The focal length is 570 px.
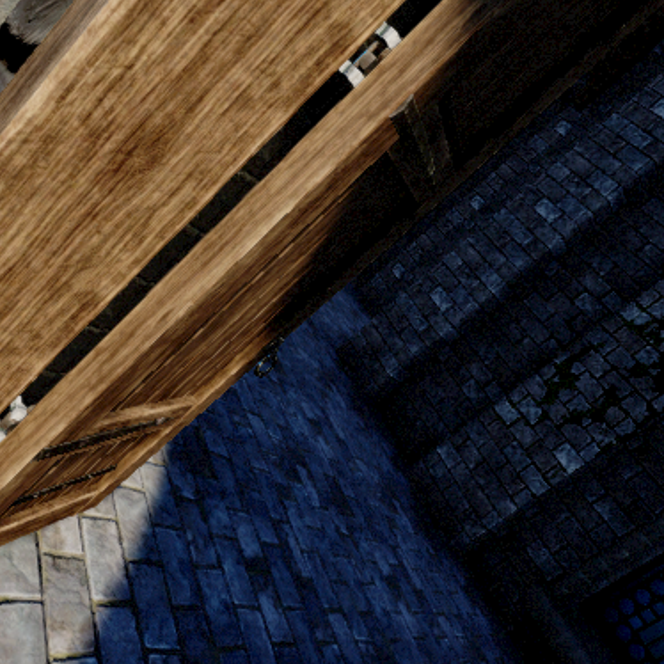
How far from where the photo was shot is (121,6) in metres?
0.91

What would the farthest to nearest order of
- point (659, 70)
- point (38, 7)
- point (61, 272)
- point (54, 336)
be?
point (659, 70)
point (54, 336)
point (61, 272)
point (38, 7)

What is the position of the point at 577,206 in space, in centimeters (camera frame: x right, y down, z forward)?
(263, -132, 621)

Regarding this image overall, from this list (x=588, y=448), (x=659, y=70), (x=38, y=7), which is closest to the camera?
(x=38, y=7)

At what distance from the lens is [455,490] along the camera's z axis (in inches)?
224

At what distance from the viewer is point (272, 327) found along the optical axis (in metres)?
1.94

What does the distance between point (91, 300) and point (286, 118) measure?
57 centimetres

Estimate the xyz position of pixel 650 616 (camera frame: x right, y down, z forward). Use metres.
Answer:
(2.86, 2.58, 4.98)

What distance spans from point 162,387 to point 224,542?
1.41m

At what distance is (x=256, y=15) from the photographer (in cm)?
100

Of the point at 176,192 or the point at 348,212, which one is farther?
the point at 348,212

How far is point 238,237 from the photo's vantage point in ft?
3.98

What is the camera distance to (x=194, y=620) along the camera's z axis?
229 cm

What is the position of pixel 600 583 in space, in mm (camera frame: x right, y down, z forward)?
(2354, 2213, 4865)

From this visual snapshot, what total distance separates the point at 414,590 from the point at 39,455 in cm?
355

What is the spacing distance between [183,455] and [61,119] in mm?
2351

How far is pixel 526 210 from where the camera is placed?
6.55m

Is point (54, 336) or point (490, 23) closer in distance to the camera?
point (490, 23)

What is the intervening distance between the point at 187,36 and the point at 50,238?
46 cm

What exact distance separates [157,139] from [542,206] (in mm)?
6094

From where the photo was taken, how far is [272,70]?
1.07m

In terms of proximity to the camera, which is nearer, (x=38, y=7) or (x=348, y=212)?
(x=38, y=7)

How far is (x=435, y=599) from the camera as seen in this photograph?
14.4 ft
